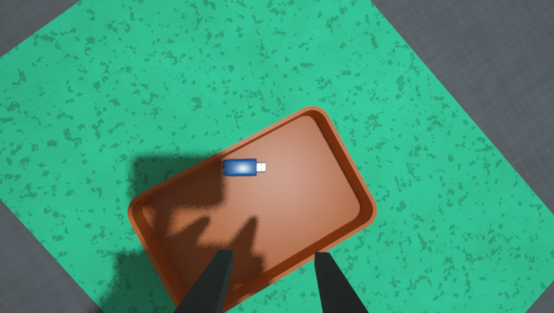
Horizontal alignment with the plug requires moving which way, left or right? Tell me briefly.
The plug? left.
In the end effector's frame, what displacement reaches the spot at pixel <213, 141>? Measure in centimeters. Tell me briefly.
5.1cm to the left, 1.6cm up and 14.6cm forward, gripper frame.
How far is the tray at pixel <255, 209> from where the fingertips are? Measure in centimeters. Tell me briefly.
Estimated at 13.7cm.
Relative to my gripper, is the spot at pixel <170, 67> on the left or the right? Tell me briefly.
Left, that's it.
